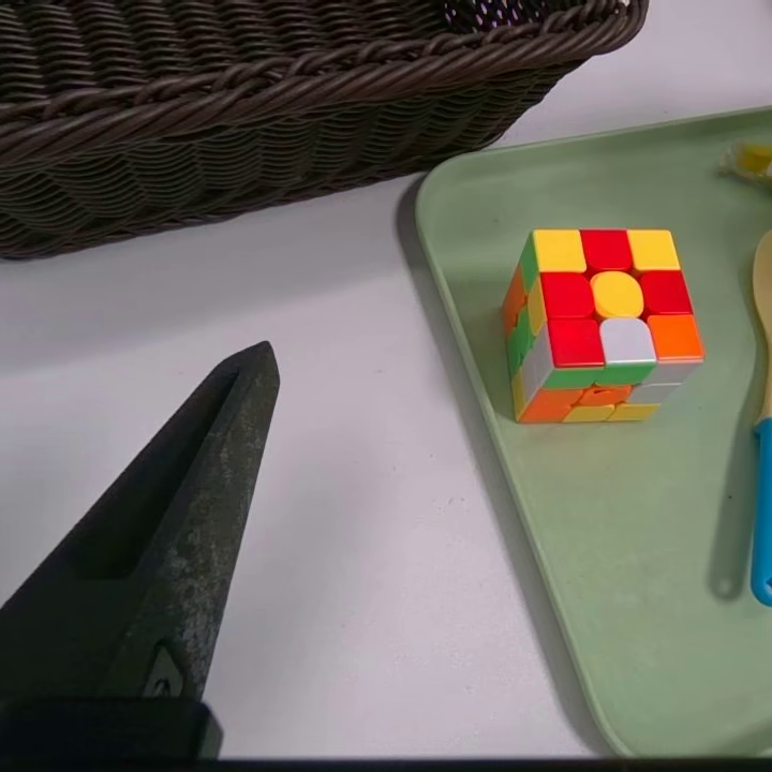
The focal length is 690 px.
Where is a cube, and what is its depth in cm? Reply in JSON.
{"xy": [600, 325], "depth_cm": 23.7}
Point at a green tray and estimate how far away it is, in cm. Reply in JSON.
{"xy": [719, 677], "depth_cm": 25.2}
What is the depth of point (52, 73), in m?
0.30
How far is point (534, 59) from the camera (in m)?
0.23
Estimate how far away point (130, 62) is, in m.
0.31
